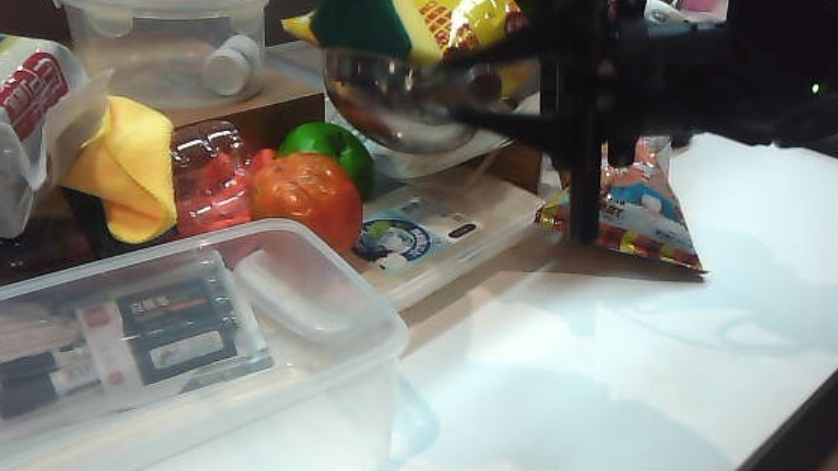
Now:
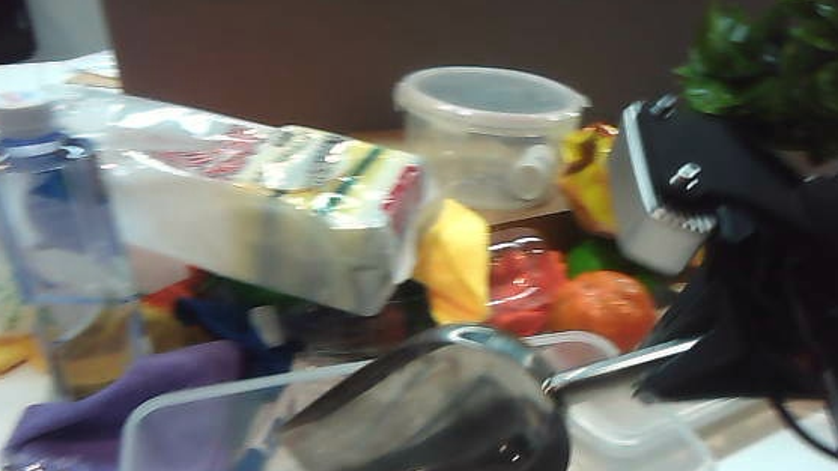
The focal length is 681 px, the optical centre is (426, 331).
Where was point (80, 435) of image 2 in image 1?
out of view
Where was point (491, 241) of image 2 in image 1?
[175, 139]
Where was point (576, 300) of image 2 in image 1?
[269, 186]
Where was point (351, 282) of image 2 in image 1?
out of view
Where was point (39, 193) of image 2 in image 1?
out of view
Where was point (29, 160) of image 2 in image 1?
out of view
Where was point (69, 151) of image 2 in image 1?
out of view
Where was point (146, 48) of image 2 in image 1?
out of view
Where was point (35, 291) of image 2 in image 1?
out of view
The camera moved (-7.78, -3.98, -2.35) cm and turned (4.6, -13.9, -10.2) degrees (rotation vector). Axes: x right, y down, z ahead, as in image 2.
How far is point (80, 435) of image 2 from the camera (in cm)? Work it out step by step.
Match in image 1: out of view, so can't triangulate
Depth: about 41.1 cm
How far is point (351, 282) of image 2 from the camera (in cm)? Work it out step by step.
Match in image 1: out of view, so can't triangulate
Depth: about 41.7 cm
